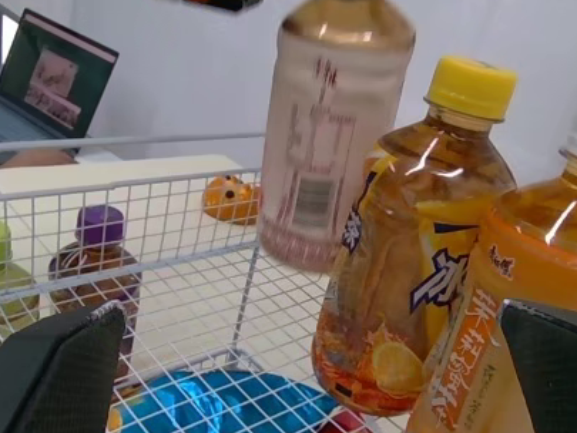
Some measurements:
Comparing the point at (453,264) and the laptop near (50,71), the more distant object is the laptop near (50,71).
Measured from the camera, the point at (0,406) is six centimetres away.
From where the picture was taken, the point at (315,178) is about twenty-six centimetres away.
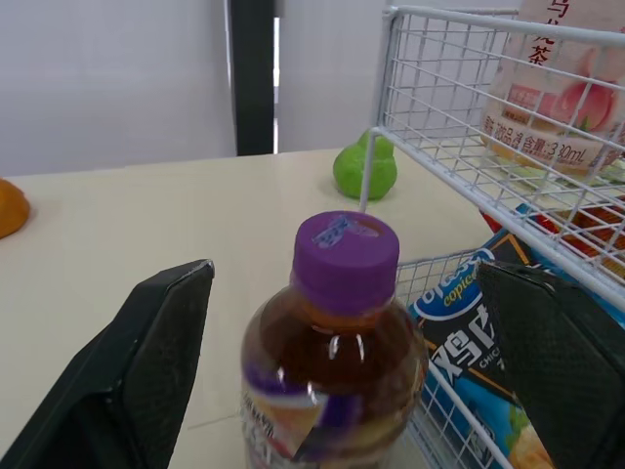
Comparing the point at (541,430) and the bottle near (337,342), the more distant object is the bottle near (337,342).
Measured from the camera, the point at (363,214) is twelve centimetres away.
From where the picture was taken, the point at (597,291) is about ten centimetres away.
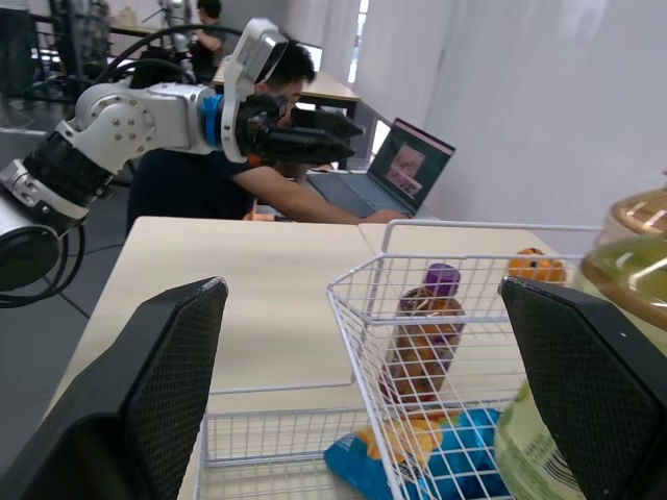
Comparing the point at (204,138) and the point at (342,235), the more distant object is the point at (342,235).
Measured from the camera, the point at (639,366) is six centimetres away.
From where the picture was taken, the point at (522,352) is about ten centimetres away.
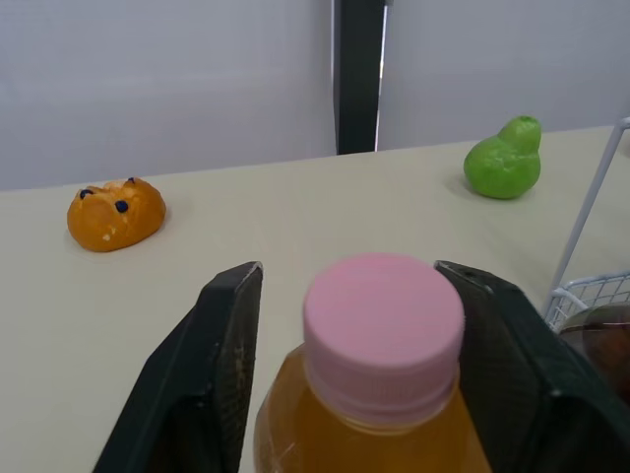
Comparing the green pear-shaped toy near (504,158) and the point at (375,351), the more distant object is the green pear-shaped toy near (504,158).
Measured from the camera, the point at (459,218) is thirty-nine centimetres away.
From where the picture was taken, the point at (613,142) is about fifteen centimetres away.
